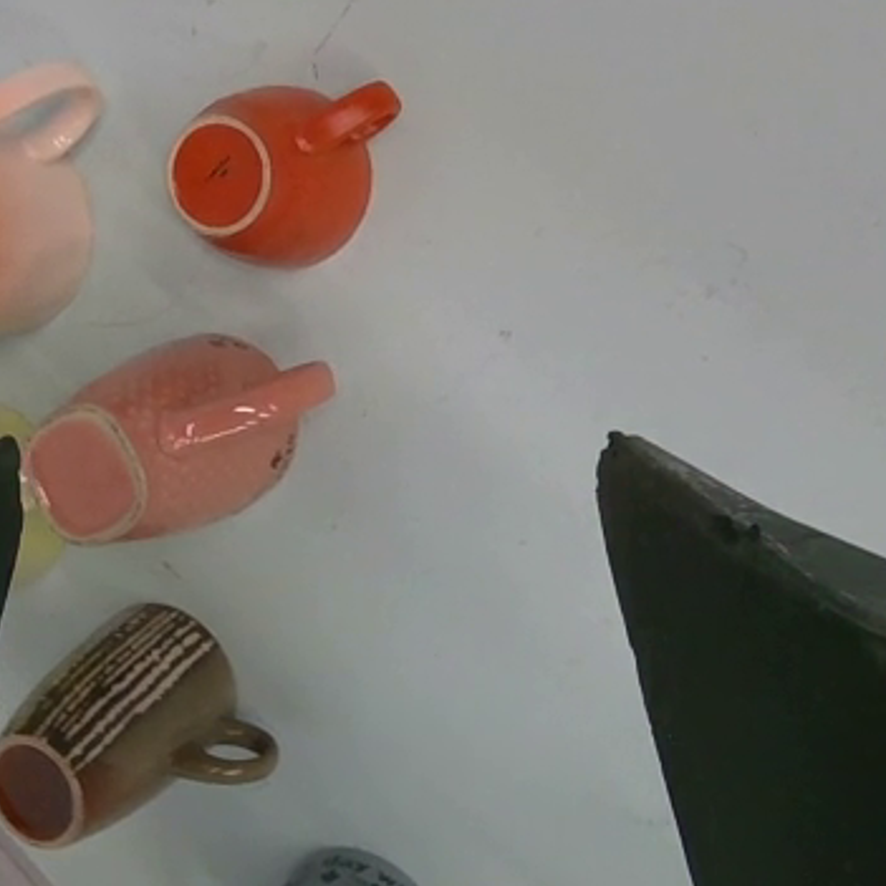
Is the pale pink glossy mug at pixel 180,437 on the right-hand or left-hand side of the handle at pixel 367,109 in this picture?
Left.
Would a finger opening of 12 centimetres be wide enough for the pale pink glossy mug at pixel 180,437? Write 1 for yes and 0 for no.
1
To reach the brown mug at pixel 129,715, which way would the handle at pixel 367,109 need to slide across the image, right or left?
Left.
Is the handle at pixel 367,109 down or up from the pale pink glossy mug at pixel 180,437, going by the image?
Up.
